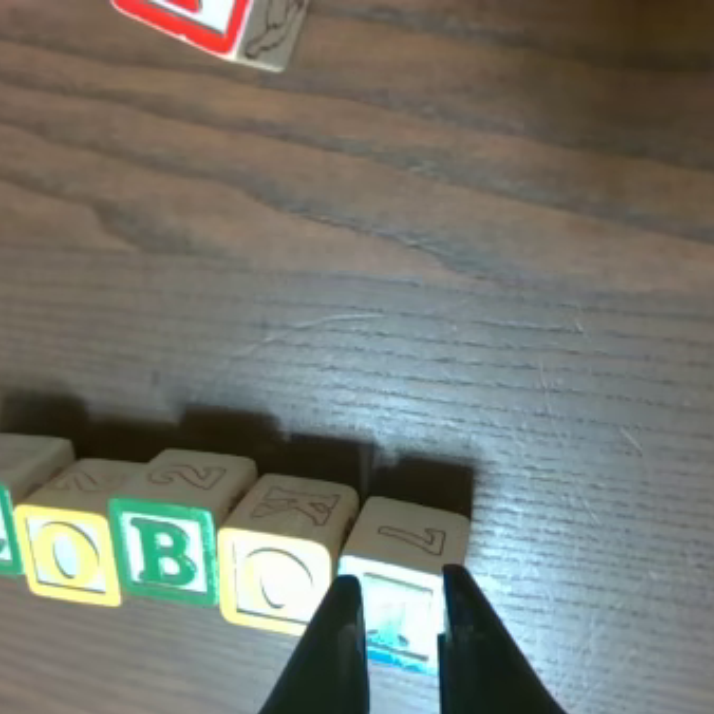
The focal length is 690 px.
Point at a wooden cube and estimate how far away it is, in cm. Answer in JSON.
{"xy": [62, 514], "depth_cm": 18.2}
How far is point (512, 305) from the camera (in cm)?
17.0
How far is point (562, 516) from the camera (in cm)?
18.5
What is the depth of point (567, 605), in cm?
19.4
